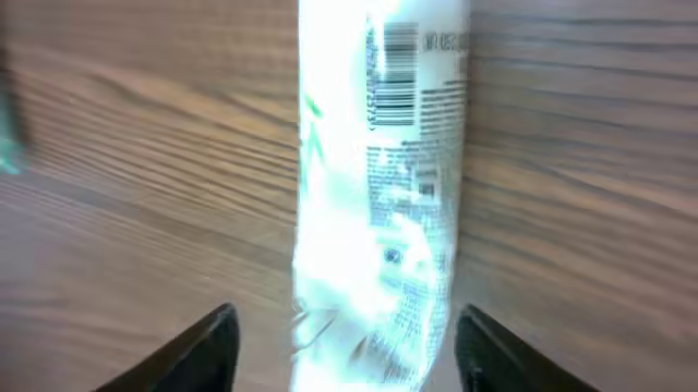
What's the real length of the barcode at (396, 81), longest dimension in millimeters? Leave out the unit. 25
